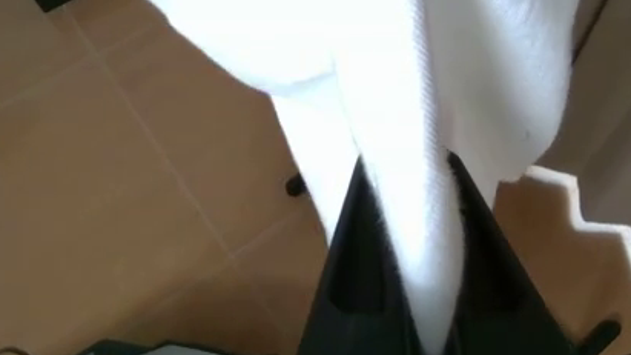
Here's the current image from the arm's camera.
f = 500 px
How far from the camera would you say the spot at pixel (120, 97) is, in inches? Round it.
56 in.
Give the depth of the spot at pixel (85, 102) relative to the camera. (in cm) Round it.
143 cm.
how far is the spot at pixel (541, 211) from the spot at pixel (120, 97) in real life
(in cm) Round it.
116 cm.
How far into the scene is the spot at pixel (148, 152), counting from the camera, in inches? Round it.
53 in.
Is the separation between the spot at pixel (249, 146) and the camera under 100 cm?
No.
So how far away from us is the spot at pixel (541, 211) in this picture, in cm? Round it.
114 cm.
